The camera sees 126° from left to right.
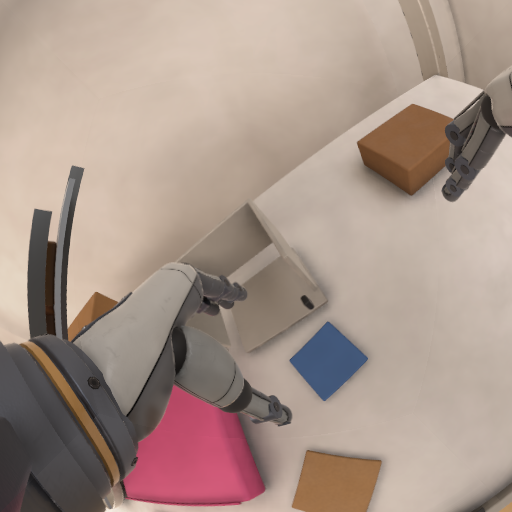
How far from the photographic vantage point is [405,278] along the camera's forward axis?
271mm

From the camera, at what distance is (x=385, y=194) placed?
34.9 cm

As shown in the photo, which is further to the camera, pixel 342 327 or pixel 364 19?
pixel 364 19

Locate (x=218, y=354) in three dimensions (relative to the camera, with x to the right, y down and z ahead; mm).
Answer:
(-17, 44, 96)

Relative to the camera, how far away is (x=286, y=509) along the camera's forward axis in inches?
7.07

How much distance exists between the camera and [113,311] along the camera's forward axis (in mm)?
82

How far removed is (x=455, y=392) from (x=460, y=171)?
0.246 meters

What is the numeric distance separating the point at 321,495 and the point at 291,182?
0.569 meters

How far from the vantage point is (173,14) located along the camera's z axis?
13.41 inches

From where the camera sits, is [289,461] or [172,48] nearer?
[289,461]

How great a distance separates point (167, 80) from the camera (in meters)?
0.473

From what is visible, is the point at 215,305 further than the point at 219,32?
No

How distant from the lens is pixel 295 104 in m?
0.634

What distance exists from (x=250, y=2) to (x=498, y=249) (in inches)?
31.31

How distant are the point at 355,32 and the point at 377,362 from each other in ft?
3.099

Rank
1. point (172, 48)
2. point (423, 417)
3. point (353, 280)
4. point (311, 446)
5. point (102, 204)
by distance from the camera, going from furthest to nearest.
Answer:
point (102, 204)
point (172, 48)
point (353, 280)
point (311, 446)
point (423, 417)

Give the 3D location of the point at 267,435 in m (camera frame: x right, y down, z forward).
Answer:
(0.016, 0.255, 0.262)

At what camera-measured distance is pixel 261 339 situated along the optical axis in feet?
1.109

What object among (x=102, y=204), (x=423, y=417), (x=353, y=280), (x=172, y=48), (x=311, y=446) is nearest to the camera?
(x=423, y=417)

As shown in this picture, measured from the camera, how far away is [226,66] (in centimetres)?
49.6

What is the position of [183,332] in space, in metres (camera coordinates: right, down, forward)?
(-0.032, 0.034, 0.096)

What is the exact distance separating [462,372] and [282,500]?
0.288m

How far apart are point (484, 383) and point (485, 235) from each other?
0.660 ft
